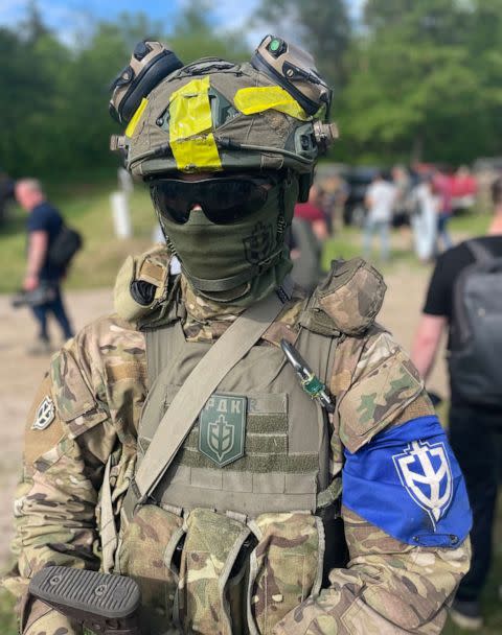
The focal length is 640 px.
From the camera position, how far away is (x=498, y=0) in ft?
122

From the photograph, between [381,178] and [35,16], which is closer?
[381,178]

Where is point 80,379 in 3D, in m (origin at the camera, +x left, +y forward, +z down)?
(0.43, 1.62, 0.16)

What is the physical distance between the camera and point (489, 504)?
2.96 m

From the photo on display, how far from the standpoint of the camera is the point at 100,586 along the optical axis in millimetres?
1312

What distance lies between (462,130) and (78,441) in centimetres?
3964

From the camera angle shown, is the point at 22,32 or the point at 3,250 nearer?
the point at 3,250

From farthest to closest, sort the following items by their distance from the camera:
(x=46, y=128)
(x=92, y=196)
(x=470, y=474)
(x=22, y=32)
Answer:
(x=22, y=32) > (x=46, y=128) > (x=92, y=196) > (x=470, y=474)

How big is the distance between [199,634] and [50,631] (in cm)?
34

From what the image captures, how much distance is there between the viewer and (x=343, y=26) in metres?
50.0

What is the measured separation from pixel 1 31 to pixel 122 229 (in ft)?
68.1

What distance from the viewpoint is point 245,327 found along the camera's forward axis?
1.58 meters

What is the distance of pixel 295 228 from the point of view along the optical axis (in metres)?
4.59

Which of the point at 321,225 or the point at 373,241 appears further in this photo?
the point at 373,241

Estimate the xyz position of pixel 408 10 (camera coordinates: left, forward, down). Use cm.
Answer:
(-998, 4044, -1947)

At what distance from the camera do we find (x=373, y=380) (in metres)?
1.46

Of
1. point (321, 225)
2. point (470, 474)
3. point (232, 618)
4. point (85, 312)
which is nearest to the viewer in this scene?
point (232, 618)

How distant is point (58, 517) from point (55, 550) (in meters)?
0.08

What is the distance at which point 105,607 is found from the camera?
127 cm

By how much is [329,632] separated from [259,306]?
2.49 feet

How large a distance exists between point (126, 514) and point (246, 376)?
468 mm

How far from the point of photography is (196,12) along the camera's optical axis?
6072cm

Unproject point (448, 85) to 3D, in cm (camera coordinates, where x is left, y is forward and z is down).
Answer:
(-1040, 3362, -1227)
